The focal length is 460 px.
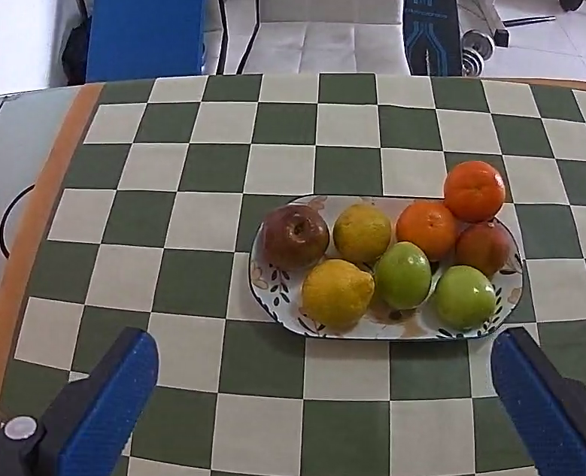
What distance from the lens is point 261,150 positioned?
0.546 m

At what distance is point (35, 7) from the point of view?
0.871 metres

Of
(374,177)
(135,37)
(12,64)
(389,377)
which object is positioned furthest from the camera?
(135,37)

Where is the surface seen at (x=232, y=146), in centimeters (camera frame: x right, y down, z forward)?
(-7.4, -11.1, 55.2)

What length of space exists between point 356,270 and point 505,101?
37.4cm

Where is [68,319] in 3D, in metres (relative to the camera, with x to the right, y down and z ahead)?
(-0.240, 0.090, 0.446)

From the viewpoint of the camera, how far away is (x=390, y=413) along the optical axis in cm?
39.0

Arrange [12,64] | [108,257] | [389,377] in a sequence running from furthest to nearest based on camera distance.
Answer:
[12,64] > [108,257] > [389,377]

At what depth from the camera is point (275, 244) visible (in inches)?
16.39

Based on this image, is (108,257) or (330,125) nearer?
(108,257)

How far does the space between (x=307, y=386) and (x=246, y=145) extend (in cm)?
29.5

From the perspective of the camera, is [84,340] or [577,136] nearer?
[84,340]

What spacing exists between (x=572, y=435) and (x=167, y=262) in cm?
44.5

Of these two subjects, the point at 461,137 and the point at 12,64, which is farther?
the point at 12,64

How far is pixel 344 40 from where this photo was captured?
1.104 meters

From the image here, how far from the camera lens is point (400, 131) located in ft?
1.814

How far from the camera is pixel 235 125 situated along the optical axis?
0.569 m

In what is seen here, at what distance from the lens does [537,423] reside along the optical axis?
0.282 ft

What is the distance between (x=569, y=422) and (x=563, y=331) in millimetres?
412

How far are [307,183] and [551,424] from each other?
453mm

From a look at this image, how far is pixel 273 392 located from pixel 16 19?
949 mm

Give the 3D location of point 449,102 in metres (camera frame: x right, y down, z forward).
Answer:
(0.211, -0.181, 0.578)

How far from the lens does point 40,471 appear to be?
0.069m
